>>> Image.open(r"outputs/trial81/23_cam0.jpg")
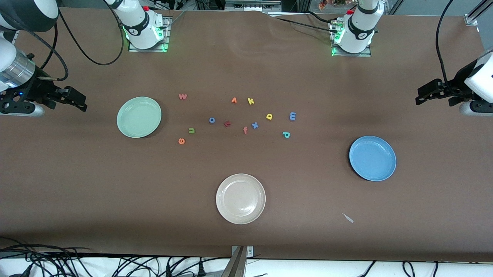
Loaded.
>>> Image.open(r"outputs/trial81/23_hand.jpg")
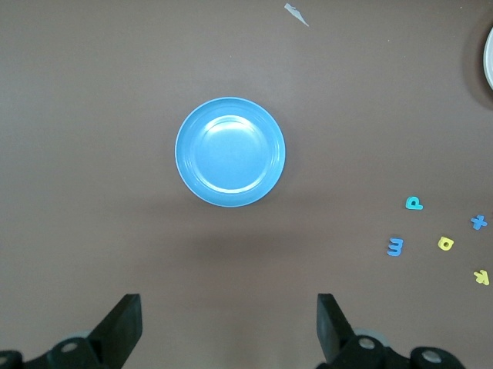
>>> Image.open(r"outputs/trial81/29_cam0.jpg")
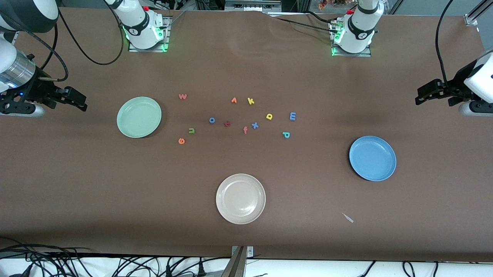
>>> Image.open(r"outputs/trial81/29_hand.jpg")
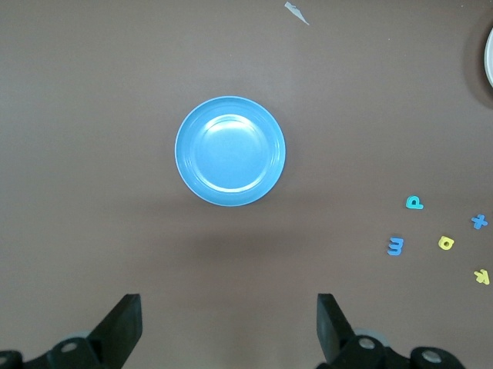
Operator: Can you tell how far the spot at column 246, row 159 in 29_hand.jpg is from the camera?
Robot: roughly 21.8 in
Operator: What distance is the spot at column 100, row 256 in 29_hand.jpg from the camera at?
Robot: roughly 23.0 in
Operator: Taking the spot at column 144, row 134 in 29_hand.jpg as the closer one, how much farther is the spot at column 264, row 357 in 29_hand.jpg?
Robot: roughly 3.5 in
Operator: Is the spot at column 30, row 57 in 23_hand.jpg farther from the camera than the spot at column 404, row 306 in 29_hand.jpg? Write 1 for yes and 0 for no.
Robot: 0
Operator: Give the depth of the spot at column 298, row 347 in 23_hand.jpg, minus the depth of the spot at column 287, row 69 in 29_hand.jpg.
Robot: 4.0 in
